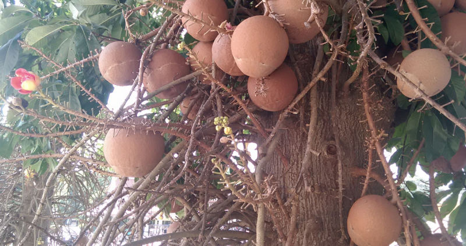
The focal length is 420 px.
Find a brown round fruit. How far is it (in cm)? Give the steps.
Pixel: (259, 46)
Endpoints: (255, 77), (263, 15)
Size in pixels = √((263 − 255)² + (77 − 15)²) = 63 px
Physical size ≈ 17.2 cm
Depth = focal length × physical size / size in pixels = 420 × 17.2 / 63 = 114.7 cm
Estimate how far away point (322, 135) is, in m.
1.45
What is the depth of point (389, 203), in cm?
126.3
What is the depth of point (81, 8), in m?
1.62
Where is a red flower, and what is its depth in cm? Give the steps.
Pixel: (25, 81)
Endpoints: (11, 79), (39, 84)
Size in pixels = √((39 − 11)² + (84 − 79)²) = 28 px
Physical size ≈ 7.4 cm
Depth = focal length × physical size / size in pixels = 420 × 7.4 / 28 = 111.0 cm
